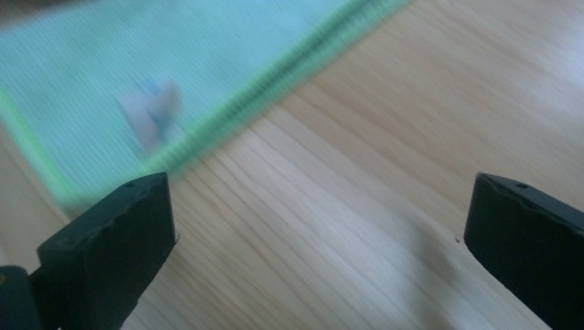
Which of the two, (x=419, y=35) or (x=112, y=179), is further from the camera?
(x=419, y=35)

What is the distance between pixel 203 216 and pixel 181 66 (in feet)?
0.270

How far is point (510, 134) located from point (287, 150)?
0.098 meters

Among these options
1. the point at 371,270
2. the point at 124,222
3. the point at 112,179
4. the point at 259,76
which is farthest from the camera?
the point at 259,76

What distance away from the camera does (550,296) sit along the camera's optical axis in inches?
2.46

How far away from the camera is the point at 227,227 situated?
116 millimetres

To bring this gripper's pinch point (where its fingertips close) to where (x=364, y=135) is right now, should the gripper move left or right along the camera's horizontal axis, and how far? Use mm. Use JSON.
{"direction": "right", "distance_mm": 23}

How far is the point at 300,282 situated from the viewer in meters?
0.105

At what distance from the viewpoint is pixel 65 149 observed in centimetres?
13.7

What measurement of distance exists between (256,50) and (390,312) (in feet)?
0.443

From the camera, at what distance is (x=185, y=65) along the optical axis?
154 millimetres

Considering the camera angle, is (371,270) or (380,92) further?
(380,92)

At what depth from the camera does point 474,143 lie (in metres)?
0.129

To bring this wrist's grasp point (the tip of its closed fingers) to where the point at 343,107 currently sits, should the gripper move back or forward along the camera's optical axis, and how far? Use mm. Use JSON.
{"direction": "forward", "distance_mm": 29}

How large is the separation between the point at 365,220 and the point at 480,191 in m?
0.045

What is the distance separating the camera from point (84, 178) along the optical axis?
129mm

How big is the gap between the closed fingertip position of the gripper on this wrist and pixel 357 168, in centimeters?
2.3

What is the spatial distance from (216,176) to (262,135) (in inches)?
1.08

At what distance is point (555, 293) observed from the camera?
6.2 cm

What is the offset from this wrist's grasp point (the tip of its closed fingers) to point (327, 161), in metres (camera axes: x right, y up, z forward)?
(0.006, 0.008, 0.015)

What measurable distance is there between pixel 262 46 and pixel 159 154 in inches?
3.08

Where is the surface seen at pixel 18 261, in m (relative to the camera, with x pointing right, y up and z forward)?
(-0.105, -0.037, 0.114)

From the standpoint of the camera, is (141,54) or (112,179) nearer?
(112,179)

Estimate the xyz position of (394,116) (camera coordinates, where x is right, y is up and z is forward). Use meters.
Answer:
(0.047, 0.022, 0.137)

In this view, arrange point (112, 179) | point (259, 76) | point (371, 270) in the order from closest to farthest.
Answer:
point (371, 270) → point (112, 179) → point (259, 76)

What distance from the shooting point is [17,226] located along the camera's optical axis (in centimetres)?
12.1

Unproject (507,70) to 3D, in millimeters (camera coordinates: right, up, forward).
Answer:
(107, 47, 147)
